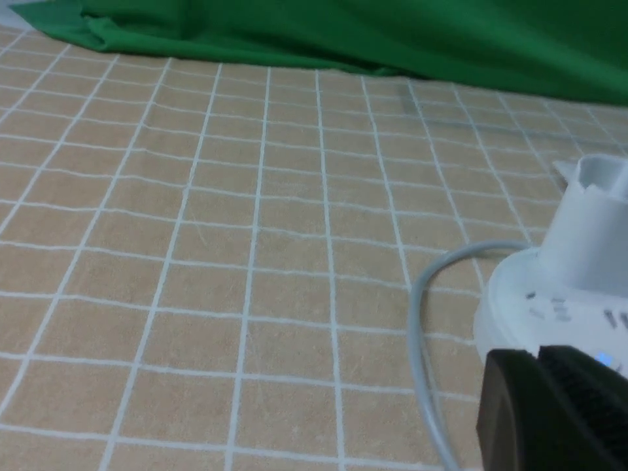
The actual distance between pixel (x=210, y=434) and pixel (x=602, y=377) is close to 20.1cm.
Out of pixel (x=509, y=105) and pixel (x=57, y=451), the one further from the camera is pixel (x=509, y=105).
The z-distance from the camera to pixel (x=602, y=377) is 10.5cm.
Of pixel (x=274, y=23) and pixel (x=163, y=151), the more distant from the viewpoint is pixel (x=274, y=23).
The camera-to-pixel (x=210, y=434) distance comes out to 26.8cm.
